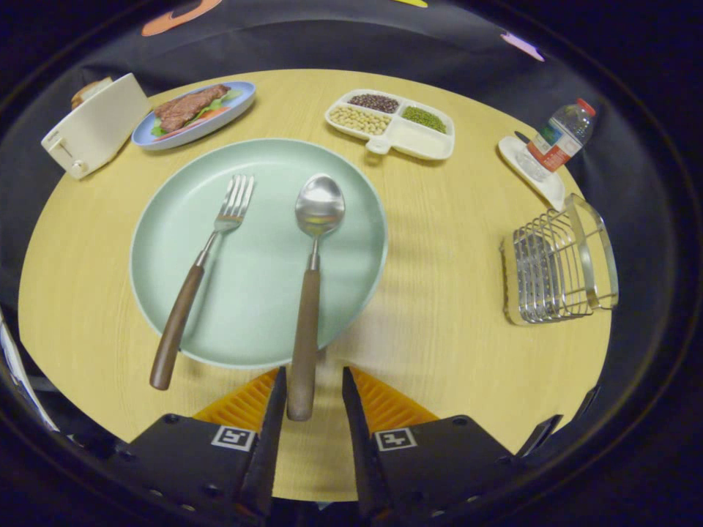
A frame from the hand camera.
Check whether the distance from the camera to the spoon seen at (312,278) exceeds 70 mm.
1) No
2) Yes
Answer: 2) Yes
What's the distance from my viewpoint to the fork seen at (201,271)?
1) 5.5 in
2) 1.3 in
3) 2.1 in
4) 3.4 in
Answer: 1) 5.5 in
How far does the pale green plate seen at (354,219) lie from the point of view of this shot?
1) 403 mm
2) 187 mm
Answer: 2) 187 mm
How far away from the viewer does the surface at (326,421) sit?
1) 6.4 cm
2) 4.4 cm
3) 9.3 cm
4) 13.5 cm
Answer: 4) 13.5 cm
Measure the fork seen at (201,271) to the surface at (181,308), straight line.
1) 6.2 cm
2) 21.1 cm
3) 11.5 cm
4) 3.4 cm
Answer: 4) 3.4 cm
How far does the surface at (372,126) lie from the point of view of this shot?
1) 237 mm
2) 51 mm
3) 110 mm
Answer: 1) 237 mm
